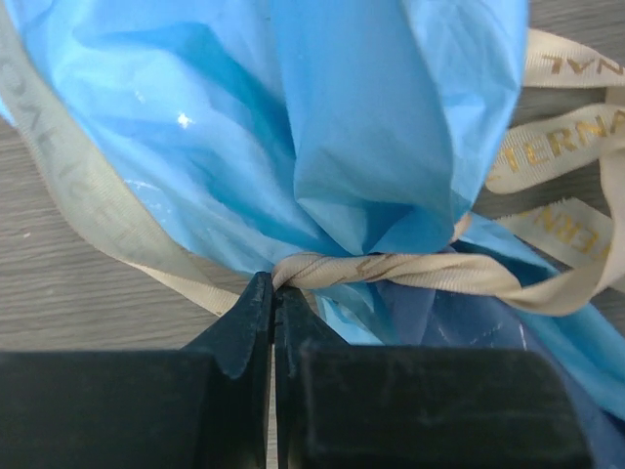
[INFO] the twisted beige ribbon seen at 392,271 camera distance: 13.9cm
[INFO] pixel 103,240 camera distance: 18.9cm
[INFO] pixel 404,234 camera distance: 14.6cm
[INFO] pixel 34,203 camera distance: 19.3cm
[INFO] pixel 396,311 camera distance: 14.7cm
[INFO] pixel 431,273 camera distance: 13.7cm
